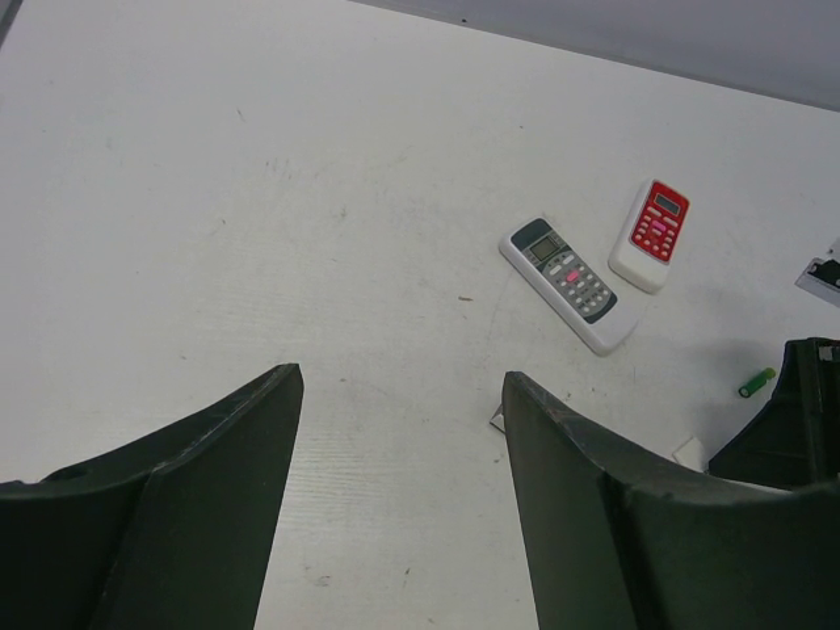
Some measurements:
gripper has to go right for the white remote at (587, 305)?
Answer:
yes
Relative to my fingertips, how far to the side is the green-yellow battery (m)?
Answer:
Approximately 0.316 meters to the right.
